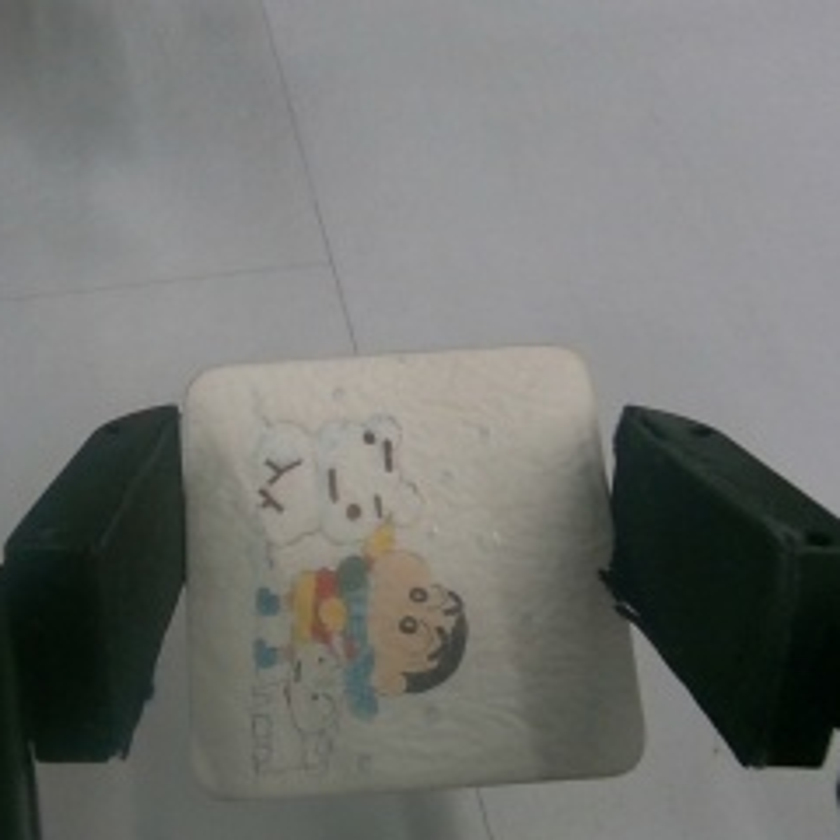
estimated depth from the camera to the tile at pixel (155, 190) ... 22 centimeters
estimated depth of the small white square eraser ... 8 centimeters
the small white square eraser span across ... 5 centimeters
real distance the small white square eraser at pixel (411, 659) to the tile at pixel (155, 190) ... 18 centimeters
